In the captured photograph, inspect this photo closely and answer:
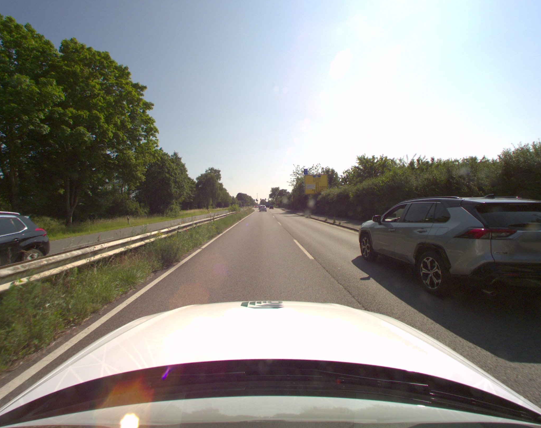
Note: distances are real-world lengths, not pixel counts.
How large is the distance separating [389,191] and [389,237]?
11777 millimetres

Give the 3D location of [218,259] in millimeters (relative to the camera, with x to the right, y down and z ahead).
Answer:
(-1547, 1285, 7416)

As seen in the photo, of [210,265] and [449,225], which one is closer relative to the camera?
[449,225]

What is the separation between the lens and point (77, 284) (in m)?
3.87

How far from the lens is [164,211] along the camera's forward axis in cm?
4349

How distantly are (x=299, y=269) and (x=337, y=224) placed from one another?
13756mm

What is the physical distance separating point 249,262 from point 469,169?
34.0ft

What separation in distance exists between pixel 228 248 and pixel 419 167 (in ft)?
42.2

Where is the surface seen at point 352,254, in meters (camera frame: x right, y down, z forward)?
(2.48, 1.21, 8.00)

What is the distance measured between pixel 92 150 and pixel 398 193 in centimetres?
2629

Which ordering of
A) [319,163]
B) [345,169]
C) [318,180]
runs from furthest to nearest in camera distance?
[319,163], [345,169], [318,180]

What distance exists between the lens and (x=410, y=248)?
514 cm

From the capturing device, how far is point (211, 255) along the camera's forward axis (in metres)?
7.95

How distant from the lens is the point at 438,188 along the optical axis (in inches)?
492

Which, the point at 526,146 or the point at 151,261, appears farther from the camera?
the point at 526,146

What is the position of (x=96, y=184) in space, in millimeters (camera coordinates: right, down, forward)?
(-16254, -2703, 22844)

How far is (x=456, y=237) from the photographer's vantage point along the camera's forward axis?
3.95m

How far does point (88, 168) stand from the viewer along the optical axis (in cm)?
2182

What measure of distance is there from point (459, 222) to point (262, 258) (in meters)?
4.78

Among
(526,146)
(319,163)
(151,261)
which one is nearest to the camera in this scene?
(151,261)

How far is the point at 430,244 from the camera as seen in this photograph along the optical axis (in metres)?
4.53

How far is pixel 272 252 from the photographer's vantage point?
27.4 feet

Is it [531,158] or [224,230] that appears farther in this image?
[224,230]
